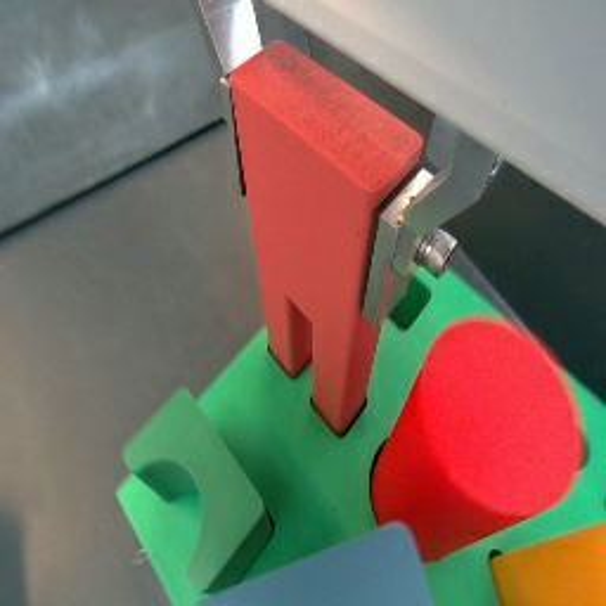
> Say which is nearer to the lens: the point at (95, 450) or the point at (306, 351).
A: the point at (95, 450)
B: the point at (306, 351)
B
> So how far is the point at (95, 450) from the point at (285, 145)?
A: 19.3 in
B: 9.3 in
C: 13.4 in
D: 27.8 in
B
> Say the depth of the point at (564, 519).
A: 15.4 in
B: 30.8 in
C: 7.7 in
C
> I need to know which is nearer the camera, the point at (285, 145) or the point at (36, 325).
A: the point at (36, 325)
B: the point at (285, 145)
B
